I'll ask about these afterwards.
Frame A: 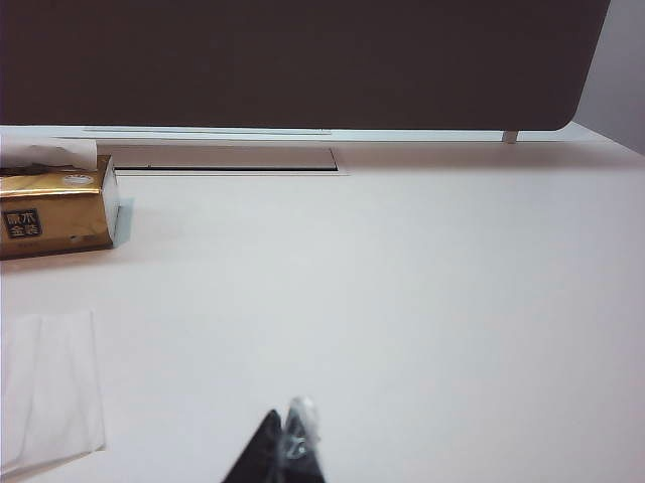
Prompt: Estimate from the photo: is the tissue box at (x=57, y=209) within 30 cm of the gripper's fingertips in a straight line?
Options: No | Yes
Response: No

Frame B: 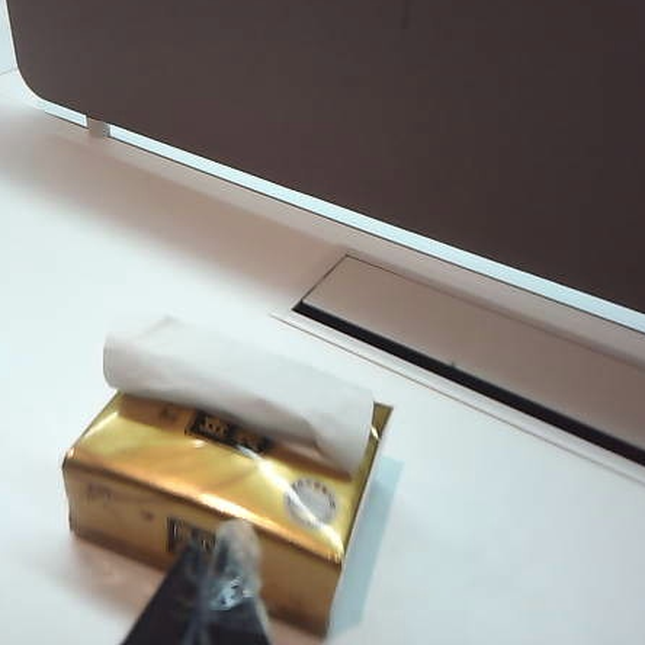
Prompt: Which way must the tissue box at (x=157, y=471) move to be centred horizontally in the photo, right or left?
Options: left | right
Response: right

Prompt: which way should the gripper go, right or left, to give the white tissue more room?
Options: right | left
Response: right

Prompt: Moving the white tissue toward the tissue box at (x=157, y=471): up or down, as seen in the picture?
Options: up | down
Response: down

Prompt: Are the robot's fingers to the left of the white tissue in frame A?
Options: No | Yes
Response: No

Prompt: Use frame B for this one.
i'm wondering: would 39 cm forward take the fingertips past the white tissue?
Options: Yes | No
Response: Yes

